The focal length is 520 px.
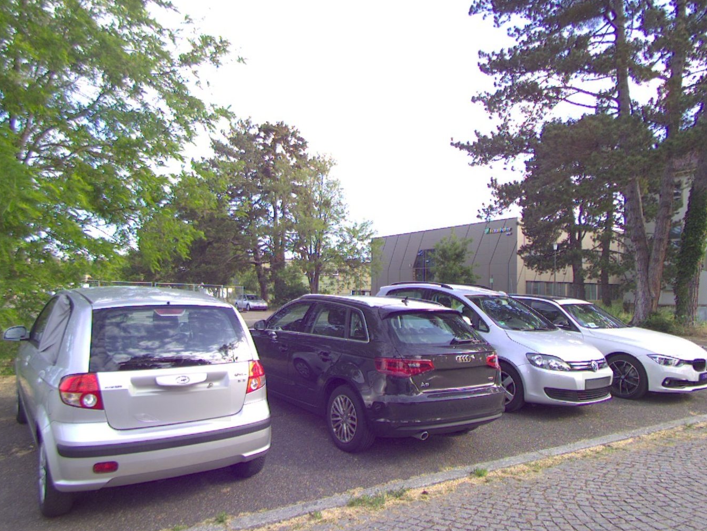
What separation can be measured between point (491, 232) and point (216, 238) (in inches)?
1313

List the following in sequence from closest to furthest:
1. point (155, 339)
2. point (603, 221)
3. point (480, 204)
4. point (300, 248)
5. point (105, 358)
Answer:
point (105, 358) < point (155, 339) < point (480, 204) < point (603, 221) < point (300, 248)

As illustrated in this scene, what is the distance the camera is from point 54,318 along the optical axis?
370cm

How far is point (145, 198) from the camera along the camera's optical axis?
26.6ft

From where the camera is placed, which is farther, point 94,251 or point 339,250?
point 339,250

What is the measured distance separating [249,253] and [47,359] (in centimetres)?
4661

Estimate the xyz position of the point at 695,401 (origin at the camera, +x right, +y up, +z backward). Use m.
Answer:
(5.00, -1.92, -7.91)

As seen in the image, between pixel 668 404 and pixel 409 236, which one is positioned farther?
pixel 409 236

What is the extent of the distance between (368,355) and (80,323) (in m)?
2.46

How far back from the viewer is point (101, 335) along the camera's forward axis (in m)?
3.61

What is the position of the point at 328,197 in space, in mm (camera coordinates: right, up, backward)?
(-2292, 5862, -46812)

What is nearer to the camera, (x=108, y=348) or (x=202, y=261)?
(x=108, y=348)

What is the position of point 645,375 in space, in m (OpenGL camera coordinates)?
(4.30, -1.56, -7.93)

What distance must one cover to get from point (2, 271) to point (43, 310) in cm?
433

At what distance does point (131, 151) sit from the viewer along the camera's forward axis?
8188mm

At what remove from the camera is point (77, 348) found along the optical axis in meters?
3.17

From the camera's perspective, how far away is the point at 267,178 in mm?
49755

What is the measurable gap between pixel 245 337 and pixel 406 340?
151 centimetres

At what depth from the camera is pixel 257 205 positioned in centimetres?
4871

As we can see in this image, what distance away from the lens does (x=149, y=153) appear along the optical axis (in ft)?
28.0

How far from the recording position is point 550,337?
6.93 metres

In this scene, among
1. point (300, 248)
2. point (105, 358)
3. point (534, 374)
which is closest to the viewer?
point (105, 358)

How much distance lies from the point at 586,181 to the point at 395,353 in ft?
48.0
